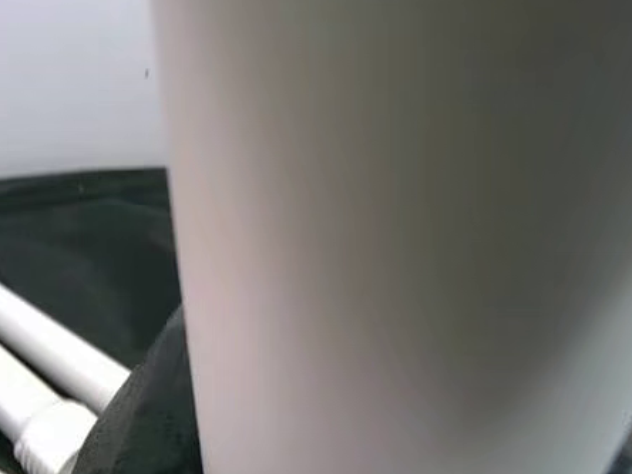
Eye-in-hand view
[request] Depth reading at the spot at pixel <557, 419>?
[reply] approx. 59 millimeters
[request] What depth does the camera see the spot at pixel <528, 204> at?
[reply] approx. 49 millimeters
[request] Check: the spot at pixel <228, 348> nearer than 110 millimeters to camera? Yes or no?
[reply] yes
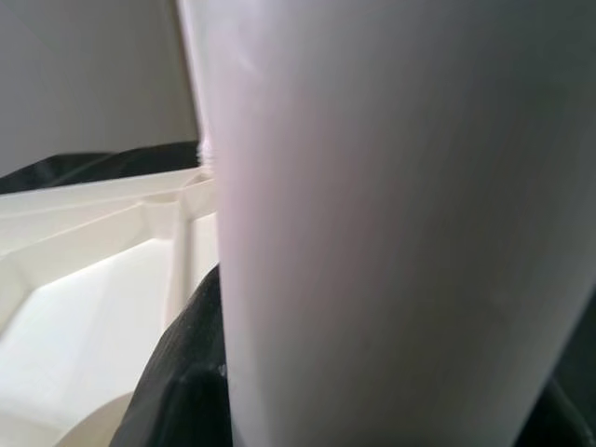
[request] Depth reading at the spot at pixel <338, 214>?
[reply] approx. 49 millimeters
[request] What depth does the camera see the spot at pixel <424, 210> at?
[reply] approx. 47 millimeters
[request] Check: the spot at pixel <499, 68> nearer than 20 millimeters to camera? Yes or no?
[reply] no
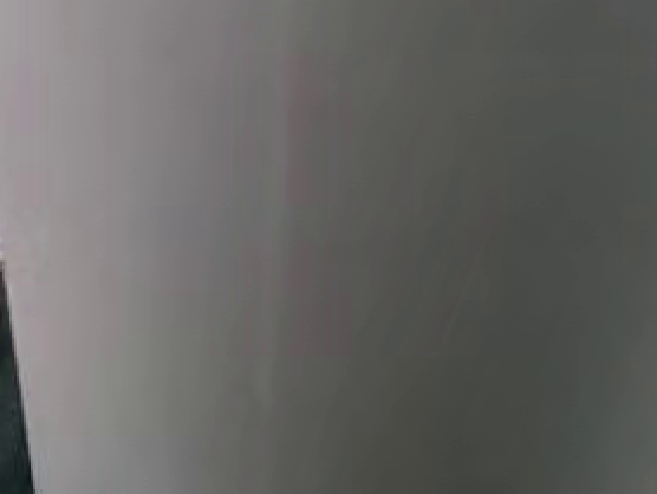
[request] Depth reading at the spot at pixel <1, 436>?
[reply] approx. 62 millimeters
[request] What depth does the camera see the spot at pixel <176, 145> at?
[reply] approx. 51 millimeters
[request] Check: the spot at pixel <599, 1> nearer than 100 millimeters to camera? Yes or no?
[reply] yes
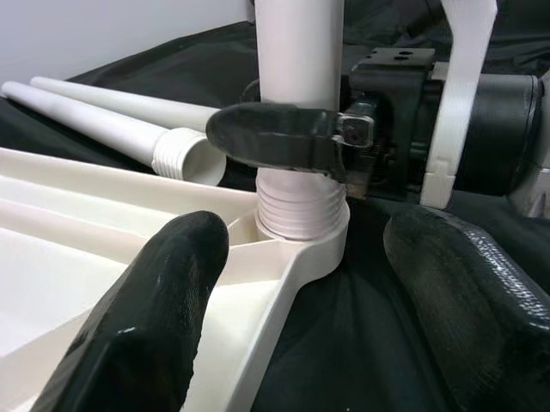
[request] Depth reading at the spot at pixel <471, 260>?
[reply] approx. 66 millimeters
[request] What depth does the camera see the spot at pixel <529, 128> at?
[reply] approx. 113 millimeters
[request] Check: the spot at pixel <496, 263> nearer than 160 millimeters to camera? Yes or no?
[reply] yes
